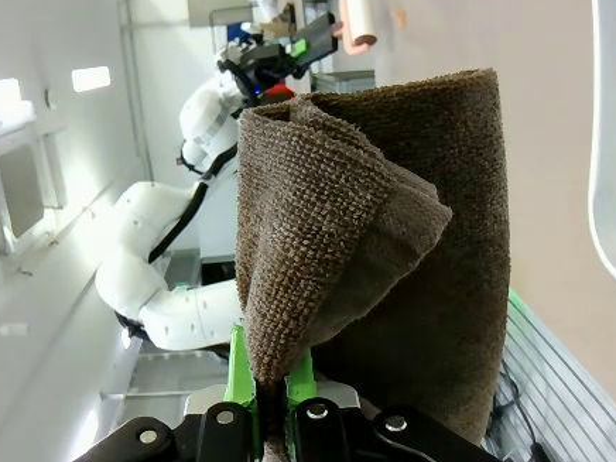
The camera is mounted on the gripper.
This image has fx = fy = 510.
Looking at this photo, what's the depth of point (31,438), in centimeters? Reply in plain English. The depth is 251.7cm.
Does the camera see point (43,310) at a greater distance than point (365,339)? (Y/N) Y.
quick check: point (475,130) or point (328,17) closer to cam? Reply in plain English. Point (475,130) is nearer.
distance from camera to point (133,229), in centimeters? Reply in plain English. 93.5cm.
